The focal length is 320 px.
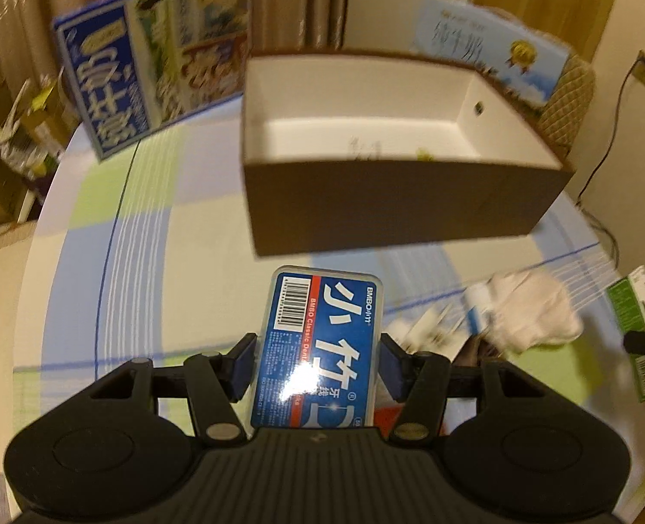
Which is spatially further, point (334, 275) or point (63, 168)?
point (63, 168)

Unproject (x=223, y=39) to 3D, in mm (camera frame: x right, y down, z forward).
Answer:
(-144, -327, 373)

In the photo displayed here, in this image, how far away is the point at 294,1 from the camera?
0.983 meters

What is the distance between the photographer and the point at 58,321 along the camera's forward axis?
245 mm

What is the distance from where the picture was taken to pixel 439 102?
44.5 centimetres

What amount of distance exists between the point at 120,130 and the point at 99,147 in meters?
0.039

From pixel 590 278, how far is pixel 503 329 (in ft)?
0.689

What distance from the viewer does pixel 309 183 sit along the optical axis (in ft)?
0.769

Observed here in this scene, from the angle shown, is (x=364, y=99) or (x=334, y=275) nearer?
(x=334, y=275)

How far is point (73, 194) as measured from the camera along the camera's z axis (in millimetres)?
336

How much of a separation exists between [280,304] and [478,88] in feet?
1.512

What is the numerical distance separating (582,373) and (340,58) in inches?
19.35

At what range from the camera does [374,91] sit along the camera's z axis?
0.418m

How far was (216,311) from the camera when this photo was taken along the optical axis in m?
0.275

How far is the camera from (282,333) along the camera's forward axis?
0.455 feet

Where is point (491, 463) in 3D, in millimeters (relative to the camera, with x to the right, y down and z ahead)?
(32, 38, 46)

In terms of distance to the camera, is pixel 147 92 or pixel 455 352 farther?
pixel 147 92

